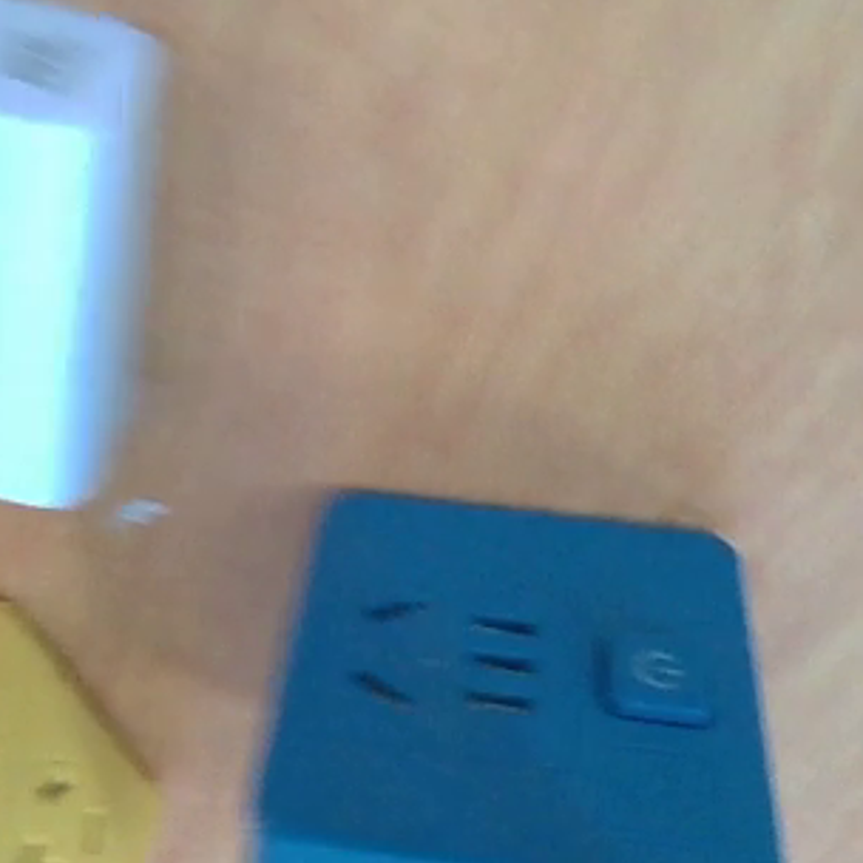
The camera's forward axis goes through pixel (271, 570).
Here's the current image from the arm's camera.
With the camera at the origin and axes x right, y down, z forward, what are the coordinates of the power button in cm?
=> 4.7, 1.2, 13.6
